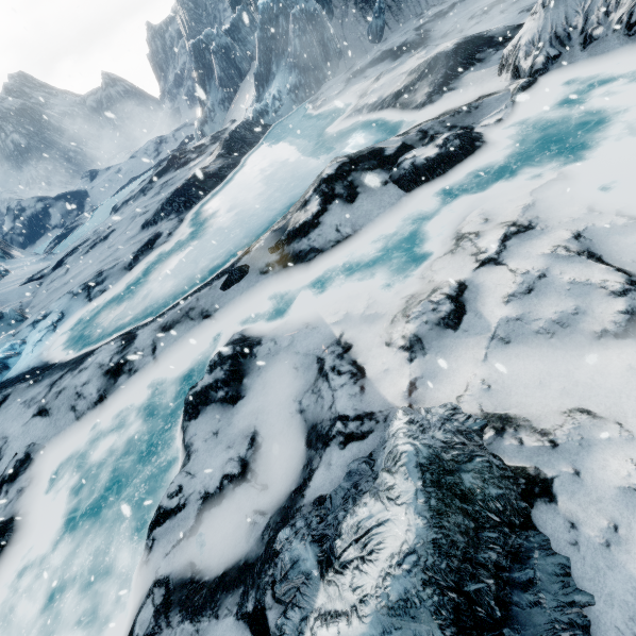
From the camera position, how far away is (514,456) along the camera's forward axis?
2.84 m

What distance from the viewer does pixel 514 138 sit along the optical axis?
23.1ft

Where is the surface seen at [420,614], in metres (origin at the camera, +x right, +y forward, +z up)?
(0.56, 1.87, -1.61)

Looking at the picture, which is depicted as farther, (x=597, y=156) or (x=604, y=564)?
(x=597, y=156)

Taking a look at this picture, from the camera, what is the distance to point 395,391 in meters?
3.98

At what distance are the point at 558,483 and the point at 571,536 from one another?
1.16 feet

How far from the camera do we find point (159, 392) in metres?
7.05

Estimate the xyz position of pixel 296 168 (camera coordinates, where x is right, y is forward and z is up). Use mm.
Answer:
(-876, 13742, 6090)

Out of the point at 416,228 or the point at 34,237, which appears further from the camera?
the point at 34,237

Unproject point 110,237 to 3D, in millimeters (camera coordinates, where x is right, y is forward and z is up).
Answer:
(-13377, 21932, 5197)

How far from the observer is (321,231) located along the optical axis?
7461 millimetres

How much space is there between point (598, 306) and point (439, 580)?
10.3ft

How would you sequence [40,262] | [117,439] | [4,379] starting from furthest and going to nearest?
[40,262]
[4,379]
[117,439]

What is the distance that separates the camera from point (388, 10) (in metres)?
21.8

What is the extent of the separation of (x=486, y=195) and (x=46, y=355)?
14196mm

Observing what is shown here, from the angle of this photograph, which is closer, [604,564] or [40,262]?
[604,564]

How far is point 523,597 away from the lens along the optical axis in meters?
2.17

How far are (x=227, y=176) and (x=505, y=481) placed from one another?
1898 cm

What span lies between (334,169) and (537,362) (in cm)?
638

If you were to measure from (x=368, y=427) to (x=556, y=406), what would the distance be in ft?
5.85

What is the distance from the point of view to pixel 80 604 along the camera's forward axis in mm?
4614

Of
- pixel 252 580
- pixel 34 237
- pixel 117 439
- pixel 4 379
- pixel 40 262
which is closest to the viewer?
pixel 252 580

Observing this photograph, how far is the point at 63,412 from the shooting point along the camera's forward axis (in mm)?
7749
